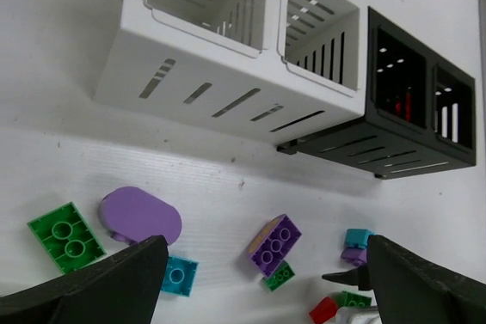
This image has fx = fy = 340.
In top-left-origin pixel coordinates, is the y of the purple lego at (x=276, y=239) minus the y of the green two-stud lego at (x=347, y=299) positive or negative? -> Negative
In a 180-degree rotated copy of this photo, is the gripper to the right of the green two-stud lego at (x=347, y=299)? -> Yes
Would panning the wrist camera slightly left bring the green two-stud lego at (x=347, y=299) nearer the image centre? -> No
